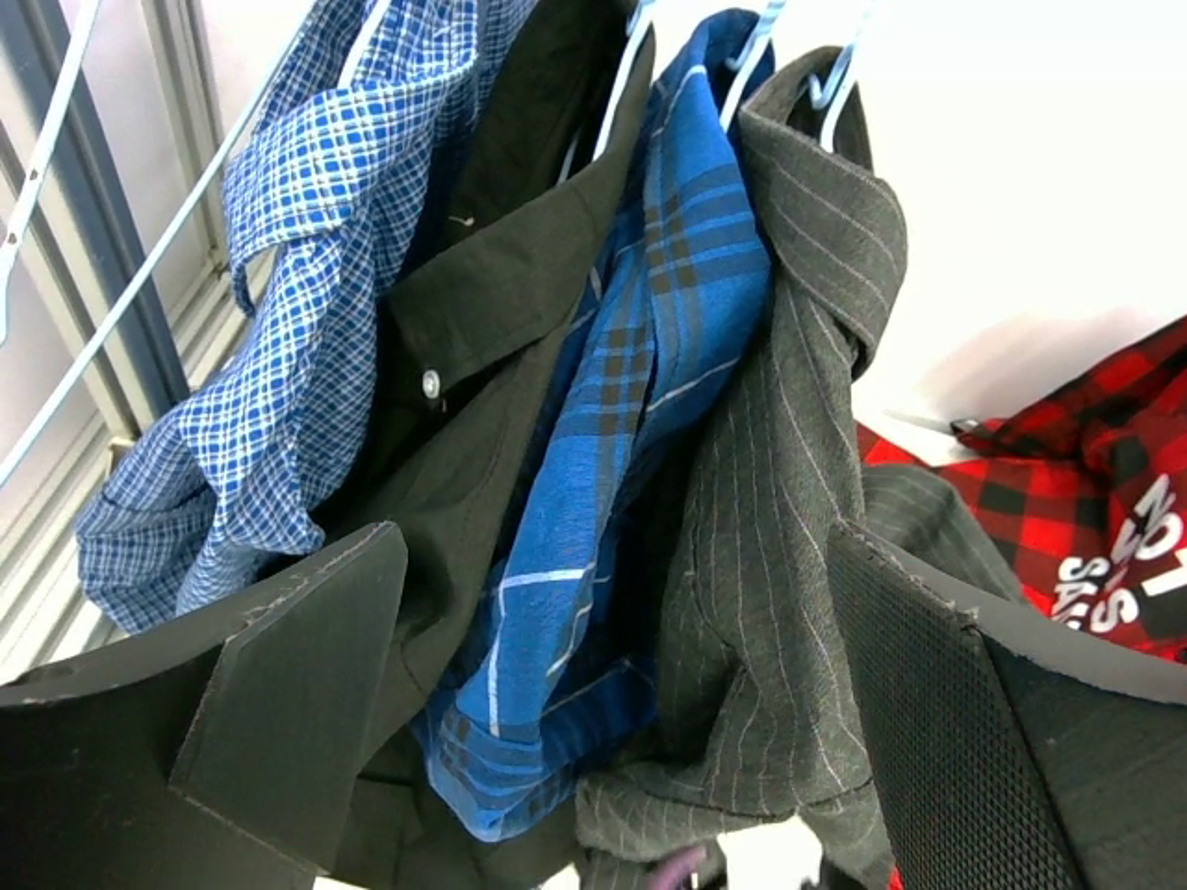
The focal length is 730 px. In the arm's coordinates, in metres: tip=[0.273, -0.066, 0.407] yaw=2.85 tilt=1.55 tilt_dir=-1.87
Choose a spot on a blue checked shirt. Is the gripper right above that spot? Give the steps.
Blue checked shirt: at (538, 699)
Where the gripper would land: (521, 710)
Offset right in the image ≈ 0.005 m
Offset up in the image ≈ 0.003 m
Image right, in the arm's axes = (cos(yaw), sin(yaw)) = (cos(2.85), sin(2.85)) = (-0.958, 0.287)
Image up, in the arm's axes = (-sin(yaw), cos(yaw)) = (-0.287, -0.958)
Move = offset right * image right + offset up * image up = 0.005 * (-0.958, 0.287) + 0.003 * (-0.287, -0.958) = (-0.006, -0.001) m
Goal = tip + move = (0.273, -0.066) + (-0.006, -0.001) = (0.267, -0.067) m
Distance to move = sqrt((-0.006)^2 + (-0.001)^2) = 0.006 m
Lined up (within 0.02 m)? 0.006 < 0.02, so yes
